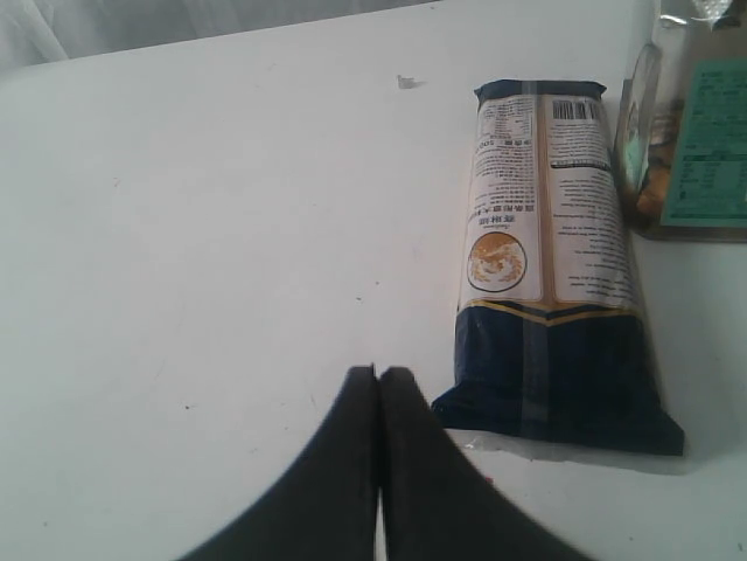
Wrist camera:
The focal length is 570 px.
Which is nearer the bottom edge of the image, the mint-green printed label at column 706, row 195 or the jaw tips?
the jaw tips
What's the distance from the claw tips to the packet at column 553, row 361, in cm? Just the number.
14.3
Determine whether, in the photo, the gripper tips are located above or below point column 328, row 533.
above
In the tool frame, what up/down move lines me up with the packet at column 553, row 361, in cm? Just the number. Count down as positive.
5.4
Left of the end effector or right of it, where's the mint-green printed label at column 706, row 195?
right
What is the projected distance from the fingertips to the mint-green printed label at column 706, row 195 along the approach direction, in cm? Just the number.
18.5
